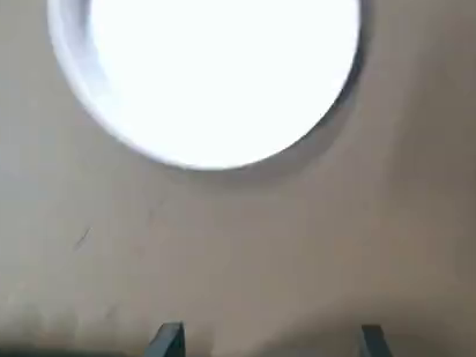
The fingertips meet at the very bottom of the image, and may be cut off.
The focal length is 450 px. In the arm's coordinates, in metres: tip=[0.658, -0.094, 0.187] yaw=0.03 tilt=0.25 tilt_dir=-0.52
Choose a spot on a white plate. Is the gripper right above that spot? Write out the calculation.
White plate: at (203, 27)
Going straight down, the gripper lands at: (234, 200)
Gap right in the picture ≈ -0.014 m
Gap up in the picture ≈ 0.119 m
Picture right, in the arm's axes = (cos(yaw), sin(yaw)) = (cos(0.03), sin(0.03)) = (1.000, 0.030)
Picture up, in the arm's axes = (-sin(yaw), cos(yaw)) = (-0.030, 1.000)
Move = gap right · picture right + gap up · picture up = -0.014 · (1.000, 0.030) + 0.119 · (-0.030, 1.000) = (-0.018, 0.119) m
New position = tip + move = (0.658, -0.094) + (-0.018, 0.119) = (0.640, 0.025) m
Distance to move = √((-0.018)² + 0.119²) = 0.120 m
Lined up (within 0.02 m)? 0.120 ≥ 0.02, so no
